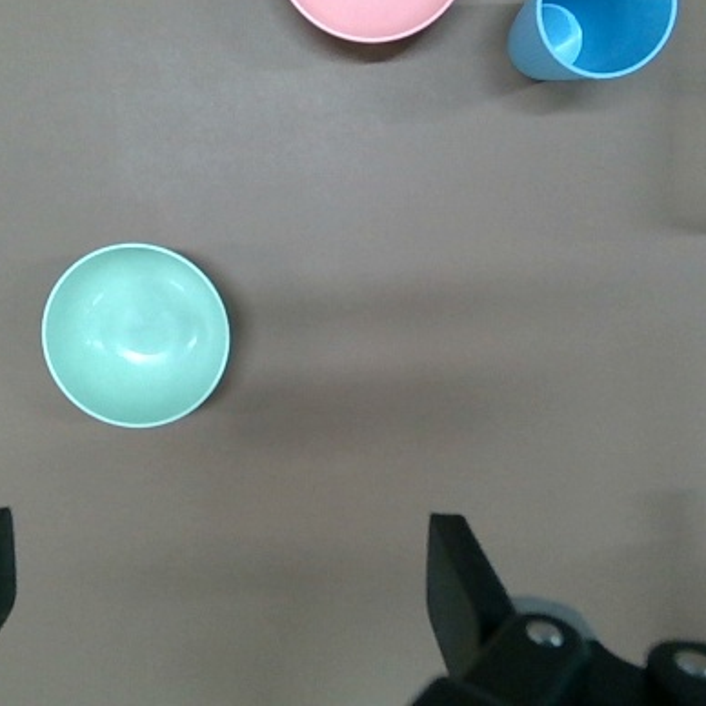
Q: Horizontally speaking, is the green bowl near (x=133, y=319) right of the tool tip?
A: no
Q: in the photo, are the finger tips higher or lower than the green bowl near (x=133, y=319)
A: lower
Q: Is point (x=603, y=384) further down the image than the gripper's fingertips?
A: no
